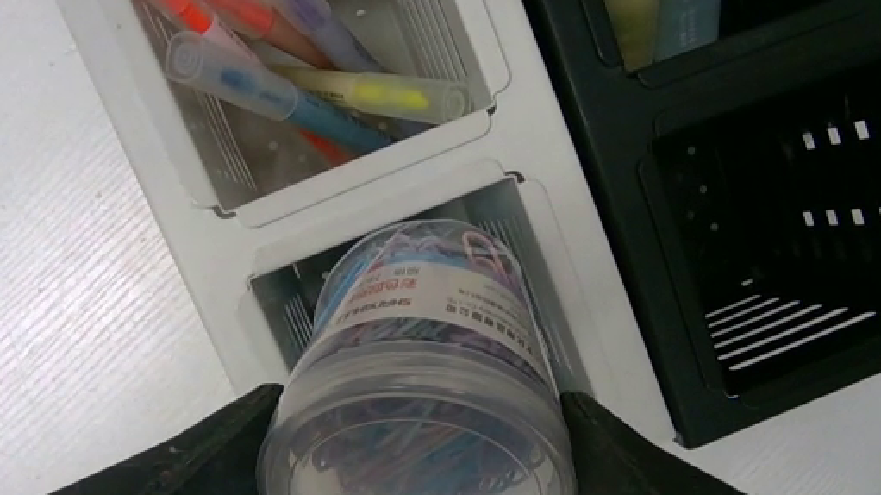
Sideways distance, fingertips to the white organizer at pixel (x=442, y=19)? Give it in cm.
right by 0.4 centimeters
